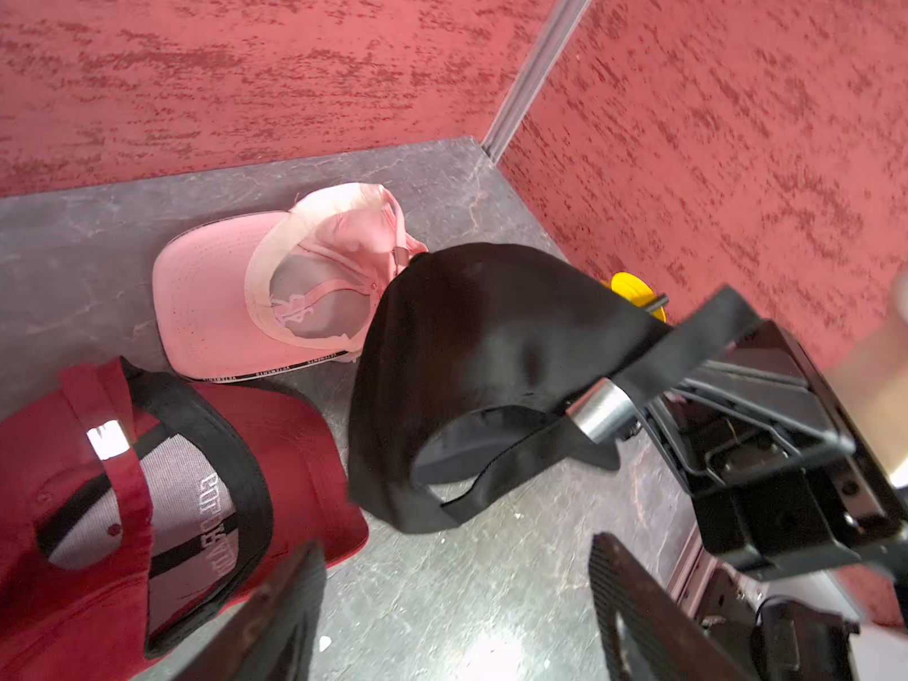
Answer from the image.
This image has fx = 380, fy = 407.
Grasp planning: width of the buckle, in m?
0.021 meters

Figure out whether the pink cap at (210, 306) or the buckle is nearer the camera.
the buckle

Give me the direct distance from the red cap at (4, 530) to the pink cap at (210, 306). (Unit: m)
0.208 meters

